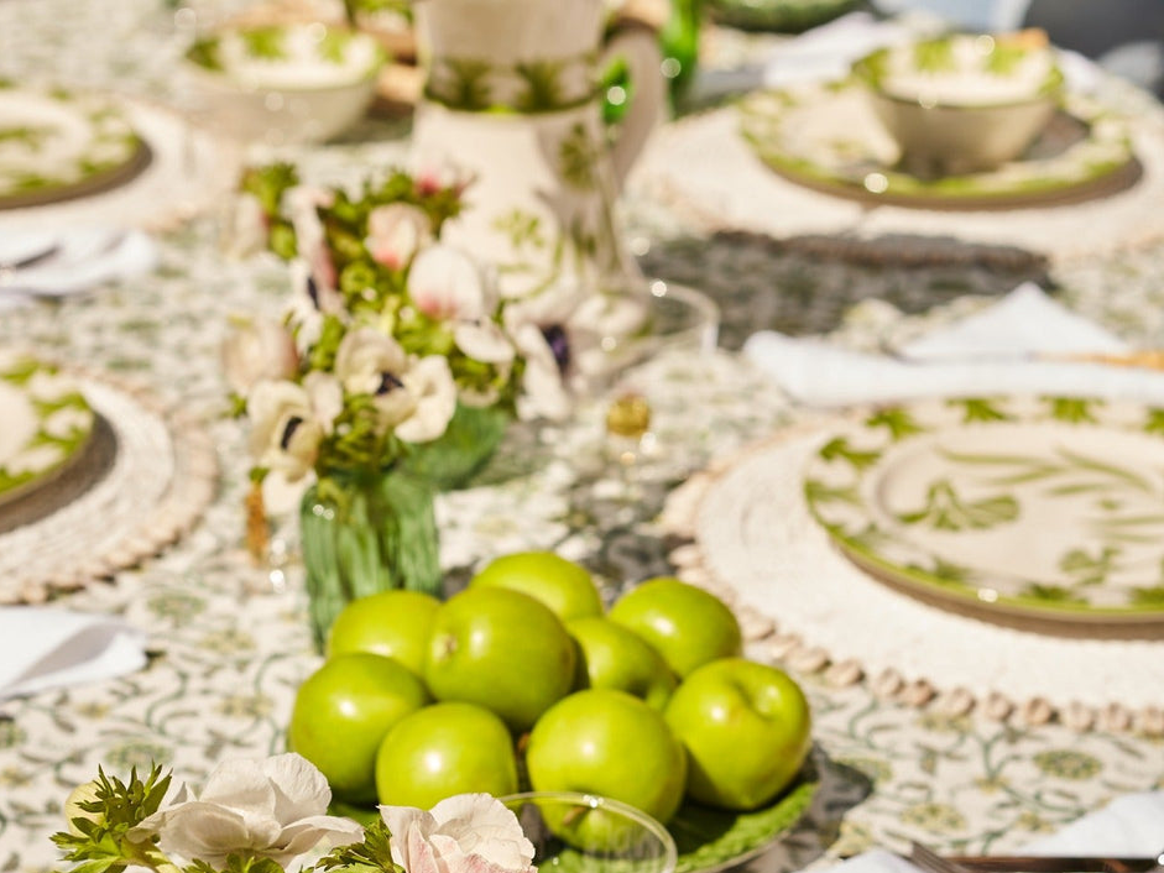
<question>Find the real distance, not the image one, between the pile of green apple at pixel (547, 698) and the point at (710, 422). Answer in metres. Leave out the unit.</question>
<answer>0.41</answer>
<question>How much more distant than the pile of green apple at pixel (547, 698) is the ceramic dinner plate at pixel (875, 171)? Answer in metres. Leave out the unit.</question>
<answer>0.64</answer>
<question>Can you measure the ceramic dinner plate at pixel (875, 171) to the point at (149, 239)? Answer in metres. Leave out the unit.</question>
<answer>0.47</answer>
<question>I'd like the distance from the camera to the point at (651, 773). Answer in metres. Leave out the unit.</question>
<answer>1.26</answer>
